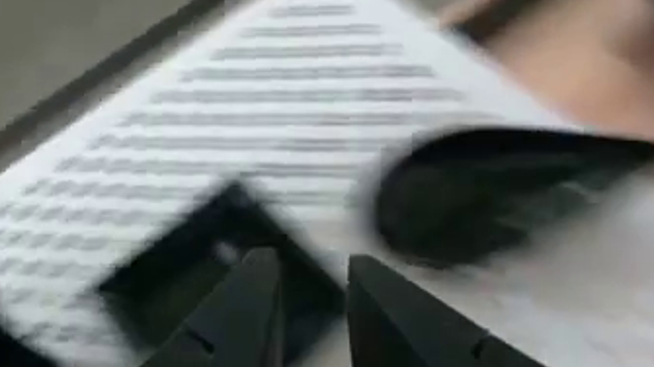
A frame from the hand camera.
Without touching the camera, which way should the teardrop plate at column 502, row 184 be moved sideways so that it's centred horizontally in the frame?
Left.
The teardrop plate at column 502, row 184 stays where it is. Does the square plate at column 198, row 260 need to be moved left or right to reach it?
Right.
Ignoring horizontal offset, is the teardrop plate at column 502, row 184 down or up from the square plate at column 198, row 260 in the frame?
Up.
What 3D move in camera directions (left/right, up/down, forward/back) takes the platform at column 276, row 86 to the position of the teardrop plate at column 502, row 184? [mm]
67 mm right, 38 mm down and 63 mm back.
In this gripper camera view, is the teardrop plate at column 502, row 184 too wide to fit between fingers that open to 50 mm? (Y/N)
N.
